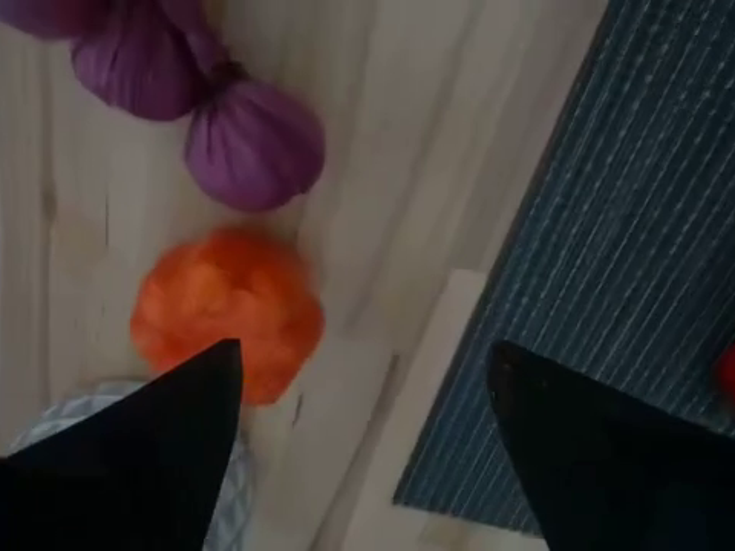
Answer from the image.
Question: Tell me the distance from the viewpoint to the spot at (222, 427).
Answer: 3.4 in

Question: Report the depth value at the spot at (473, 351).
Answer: 9.6 in

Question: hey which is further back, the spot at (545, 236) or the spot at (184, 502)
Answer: the spot at (545, 236)

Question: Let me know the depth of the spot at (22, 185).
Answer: 8.3 in

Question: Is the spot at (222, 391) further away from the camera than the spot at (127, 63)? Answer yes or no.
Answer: no

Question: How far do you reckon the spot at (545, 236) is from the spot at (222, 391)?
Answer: 6.8 in

